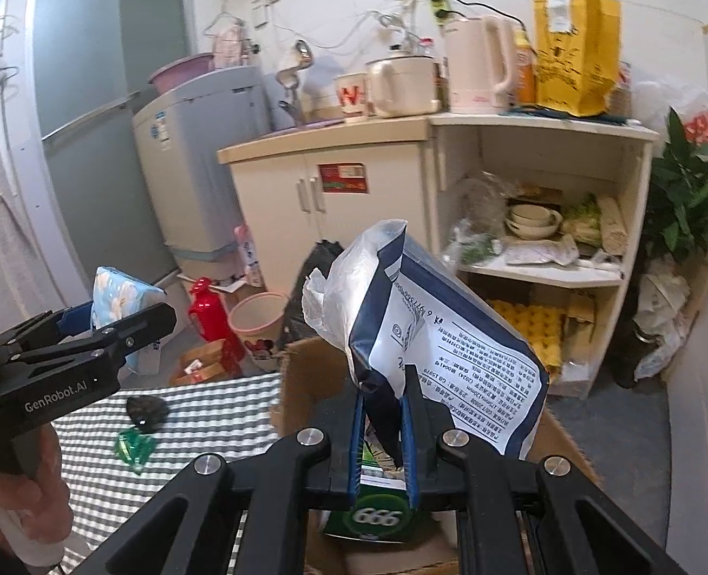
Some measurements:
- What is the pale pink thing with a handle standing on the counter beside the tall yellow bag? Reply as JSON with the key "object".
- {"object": "electric kettle"}
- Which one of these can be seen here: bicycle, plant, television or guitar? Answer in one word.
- Plant
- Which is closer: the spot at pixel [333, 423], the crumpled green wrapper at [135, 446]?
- The spot at pixel [333, 423].
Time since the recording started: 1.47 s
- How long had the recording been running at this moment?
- 1.47 seconds
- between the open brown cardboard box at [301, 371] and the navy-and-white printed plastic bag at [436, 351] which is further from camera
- The open brown cardboard box.
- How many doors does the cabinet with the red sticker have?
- The cabinet has two doors.
